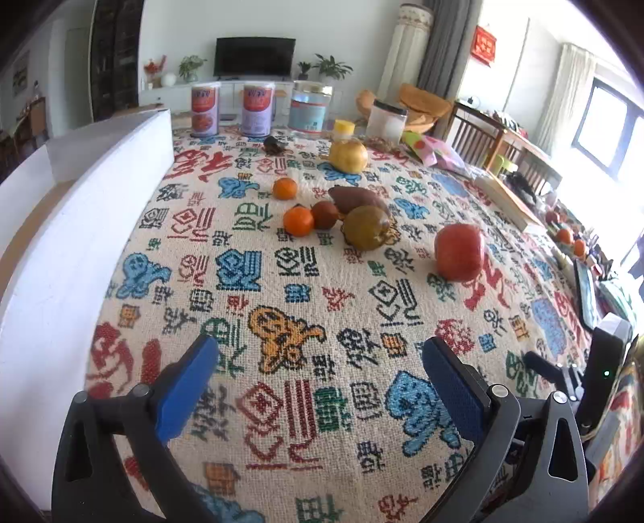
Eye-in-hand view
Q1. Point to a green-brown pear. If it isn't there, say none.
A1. column 367, row 228

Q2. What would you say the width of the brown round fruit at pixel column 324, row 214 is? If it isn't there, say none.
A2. 29 mm

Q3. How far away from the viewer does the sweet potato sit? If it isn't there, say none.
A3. 286 mm

